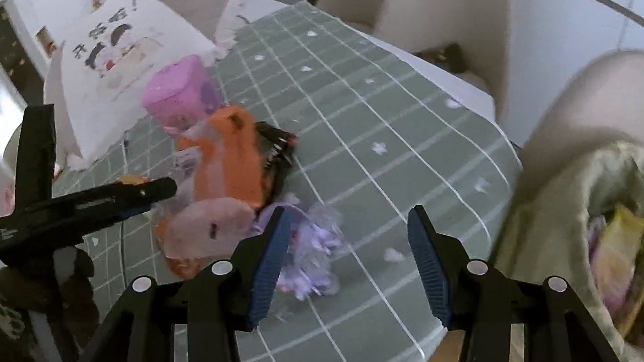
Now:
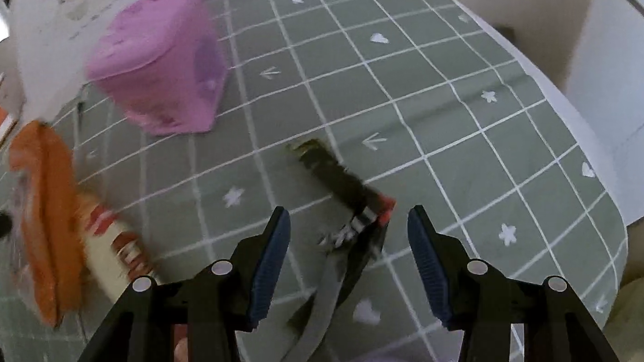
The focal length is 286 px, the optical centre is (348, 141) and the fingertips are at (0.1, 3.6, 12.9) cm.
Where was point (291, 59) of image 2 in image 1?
[256, 91]
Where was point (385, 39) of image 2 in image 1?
[310, 69]
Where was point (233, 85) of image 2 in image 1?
[225, 112]
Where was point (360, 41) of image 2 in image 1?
[295, 73]
